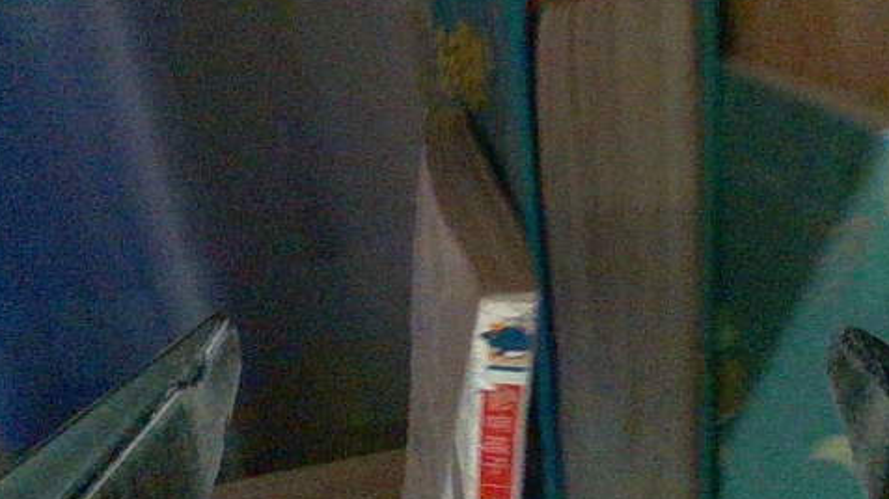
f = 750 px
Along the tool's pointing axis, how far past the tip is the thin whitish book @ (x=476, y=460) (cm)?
about 6.1 cm

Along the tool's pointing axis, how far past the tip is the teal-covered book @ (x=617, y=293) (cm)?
about 8.4 cm

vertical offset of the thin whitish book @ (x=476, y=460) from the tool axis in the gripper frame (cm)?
down 9.6 cm

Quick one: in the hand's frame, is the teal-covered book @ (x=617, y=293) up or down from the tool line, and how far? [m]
down 0.056 m

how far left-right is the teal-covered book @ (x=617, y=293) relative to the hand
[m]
right 0.033 m

